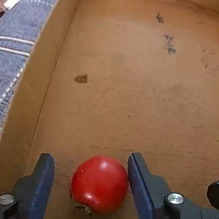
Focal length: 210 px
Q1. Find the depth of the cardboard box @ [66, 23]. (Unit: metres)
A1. 0.192

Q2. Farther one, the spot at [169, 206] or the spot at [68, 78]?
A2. spot at [68, 78]

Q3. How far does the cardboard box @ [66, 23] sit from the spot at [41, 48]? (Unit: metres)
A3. 0.063

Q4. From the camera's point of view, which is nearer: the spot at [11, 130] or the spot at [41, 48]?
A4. spot at [11, 130]

